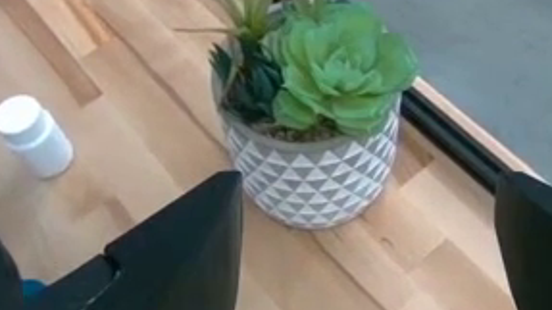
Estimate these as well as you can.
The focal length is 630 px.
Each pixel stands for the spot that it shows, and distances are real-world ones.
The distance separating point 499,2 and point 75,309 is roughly 182 cm.
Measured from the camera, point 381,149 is 43 cm away.
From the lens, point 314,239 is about 50 cm away.
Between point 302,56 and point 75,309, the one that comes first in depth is point 75,309.
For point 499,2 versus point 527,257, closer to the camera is point 527,257.
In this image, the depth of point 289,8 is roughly 40 cm.
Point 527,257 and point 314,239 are 41 cm apart.
